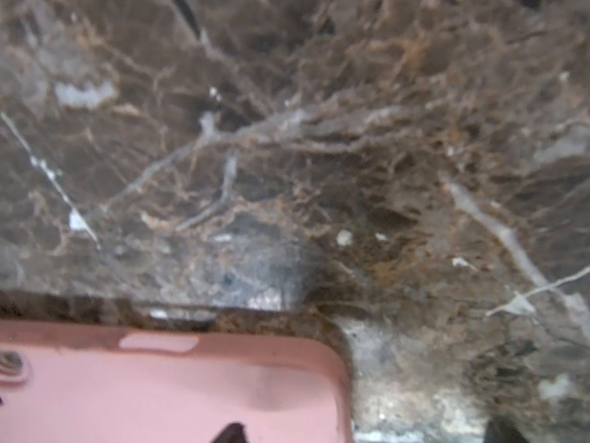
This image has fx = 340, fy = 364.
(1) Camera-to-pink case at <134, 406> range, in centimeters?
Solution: 12.4
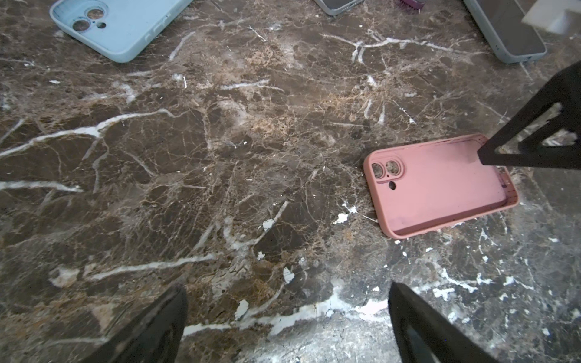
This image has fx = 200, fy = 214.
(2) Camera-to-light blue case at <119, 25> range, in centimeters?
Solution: 19.4
